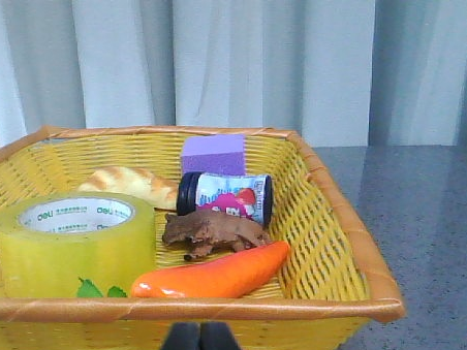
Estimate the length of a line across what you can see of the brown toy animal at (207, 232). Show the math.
True span ~ 7.7 cm
Opposite edges: (163, 240), (258, 223)
Span in pixels = sqrt((258 - 163)**2 + (240 - 223)**2) = 97 px
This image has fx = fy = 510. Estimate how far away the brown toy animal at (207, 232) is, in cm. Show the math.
Distance from the camera = focal length * true span / span in pixels = 510 * 7.7 / 97 = 40.5 cm
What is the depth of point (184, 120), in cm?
70.4
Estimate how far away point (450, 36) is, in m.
0.644
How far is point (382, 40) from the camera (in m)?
0.675
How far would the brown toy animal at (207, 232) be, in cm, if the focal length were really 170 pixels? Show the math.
Distance from the camera = focal length * true span / span in pixels = 170 * 7.7 / 97 = 13.5 cm
